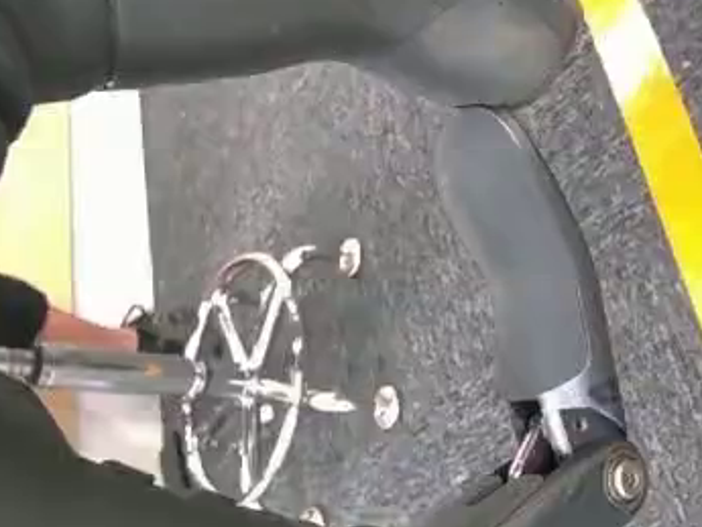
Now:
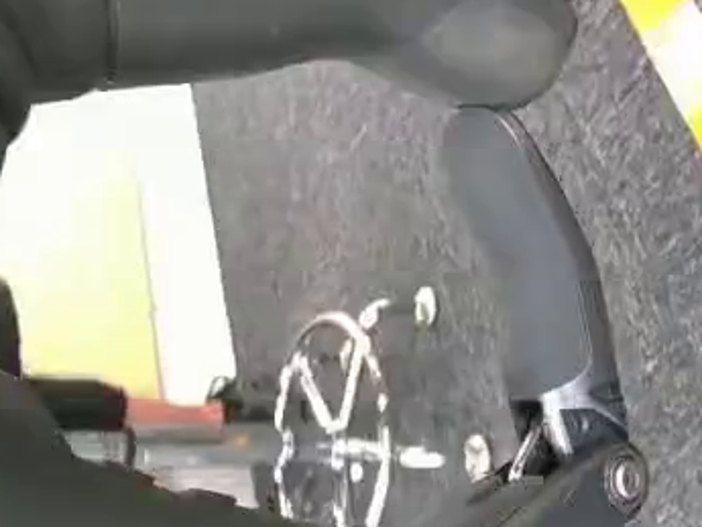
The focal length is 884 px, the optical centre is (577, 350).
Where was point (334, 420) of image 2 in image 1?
[249, 358]
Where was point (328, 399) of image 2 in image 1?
[244, 337]
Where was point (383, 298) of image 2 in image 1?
[309, 243]
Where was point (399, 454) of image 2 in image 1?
[310, 398]
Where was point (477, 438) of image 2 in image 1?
[388, 388]
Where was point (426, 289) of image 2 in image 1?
[352, 240]
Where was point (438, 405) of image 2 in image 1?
[354, 354]
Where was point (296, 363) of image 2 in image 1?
[215, 299]
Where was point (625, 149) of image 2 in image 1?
[557, 122]
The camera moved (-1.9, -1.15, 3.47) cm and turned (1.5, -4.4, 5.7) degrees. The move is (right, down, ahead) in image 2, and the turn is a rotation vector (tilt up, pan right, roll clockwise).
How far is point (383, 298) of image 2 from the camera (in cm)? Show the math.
Match in image 1: (309, 243)
Lens distortion: small
Corrected for the turn = (309, 243) rotated by (-1.5, 4.4, -5.7) degrees = (374, 291)
Disparity in x = 374 - 383 = -9 px, too small to triangulate
Depth ~ 116.3 cm
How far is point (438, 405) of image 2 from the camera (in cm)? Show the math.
Match in image 1: (354, 354)
Lens distortion: small
Corrected for the turn = (354, 354) rotated by (-1.5, 4.4, -5.7) degrees = (427, 395)
Disparity in x = 427 - 438 = -11 px
Pixels from centre = 427 - 577 = -150 px
Depth = (focal length * move right - pixels from centre * move ahead) / disparity = (884 * (-1.9) - (-150) * 3.47) / (-11) = (-1679.6 - (-520.5)) / (-11) = -1159.1 / (-11) = 105.4 cm
